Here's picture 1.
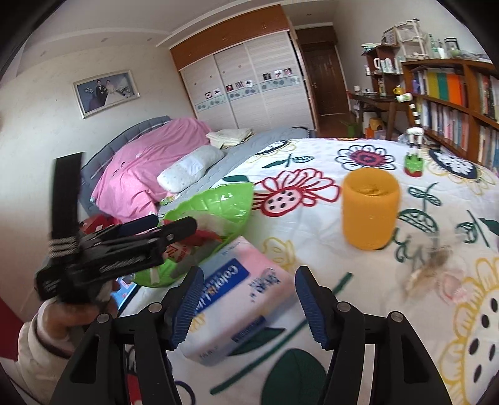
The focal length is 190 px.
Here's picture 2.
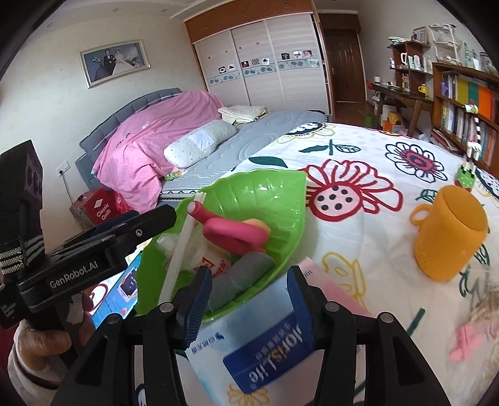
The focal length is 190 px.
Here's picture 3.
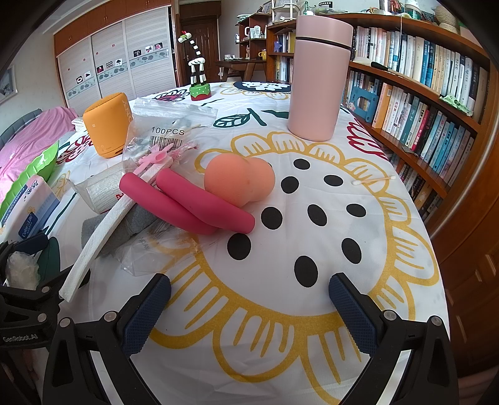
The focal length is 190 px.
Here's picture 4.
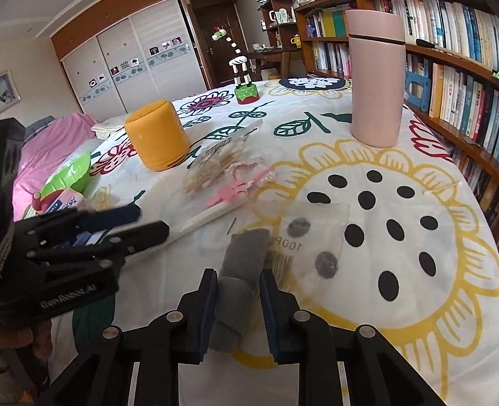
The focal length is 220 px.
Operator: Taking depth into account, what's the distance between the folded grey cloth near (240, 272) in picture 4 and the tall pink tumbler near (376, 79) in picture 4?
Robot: 0.221 m
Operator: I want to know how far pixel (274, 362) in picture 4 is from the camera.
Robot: 0.099 m
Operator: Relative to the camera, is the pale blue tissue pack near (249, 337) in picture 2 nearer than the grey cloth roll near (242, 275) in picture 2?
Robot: Yes
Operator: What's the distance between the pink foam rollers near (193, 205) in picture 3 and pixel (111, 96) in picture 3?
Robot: 0.232 m
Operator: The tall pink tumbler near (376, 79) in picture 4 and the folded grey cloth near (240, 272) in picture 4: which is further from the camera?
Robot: The tall pink tumbler
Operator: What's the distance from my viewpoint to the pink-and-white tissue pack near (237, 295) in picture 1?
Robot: 0.162 m
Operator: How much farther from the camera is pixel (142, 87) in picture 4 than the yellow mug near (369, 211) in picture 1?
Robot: 2.766 m
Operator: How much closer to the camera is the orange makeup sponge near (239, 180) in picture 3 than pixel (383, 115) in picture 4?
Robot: 0.077 m
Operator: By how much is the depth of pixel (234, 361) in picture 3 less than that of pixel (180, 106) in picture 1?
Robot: 2.988 m
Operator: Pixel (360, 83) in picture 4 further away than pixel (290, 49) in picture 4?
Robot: No
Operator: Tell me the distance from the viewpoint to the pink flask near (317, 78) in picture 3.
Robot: 0.155 m
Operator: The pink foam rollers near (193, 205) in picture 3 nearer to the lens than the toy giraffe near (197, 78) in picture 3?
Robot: Yes
